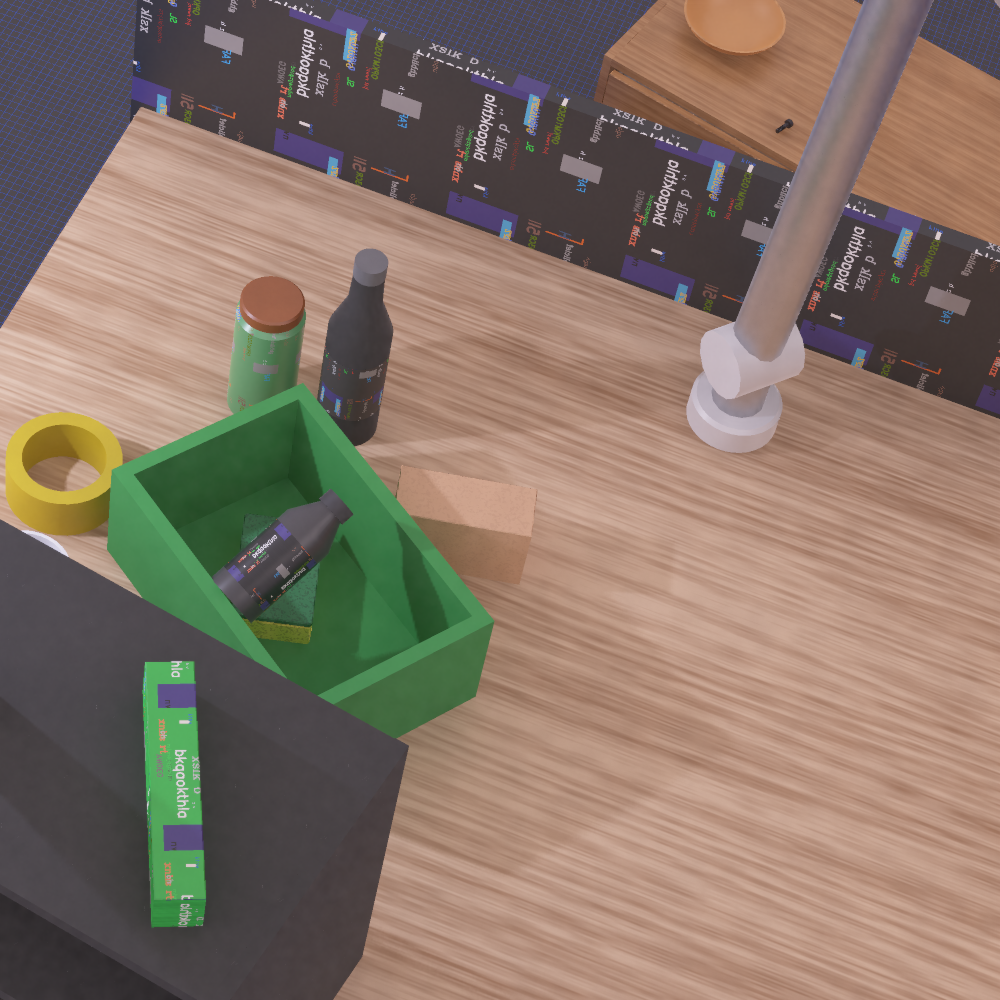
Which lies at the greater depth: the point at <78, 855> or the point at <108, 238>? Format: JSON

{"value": "point at <108, 238>"}

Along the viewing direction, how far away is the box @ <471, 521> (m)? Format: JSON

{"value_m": 2.59}

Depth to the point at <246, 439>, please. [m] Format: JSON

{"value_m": 2.59}

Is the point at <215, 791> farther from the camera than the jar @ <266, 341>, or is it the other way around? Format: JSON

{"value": "jar @ <266, 341>"}

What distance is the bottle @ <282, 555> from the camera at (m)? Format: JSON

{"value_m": 2.45}

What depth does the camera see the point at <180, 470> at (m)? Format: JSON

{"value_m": 2.56}

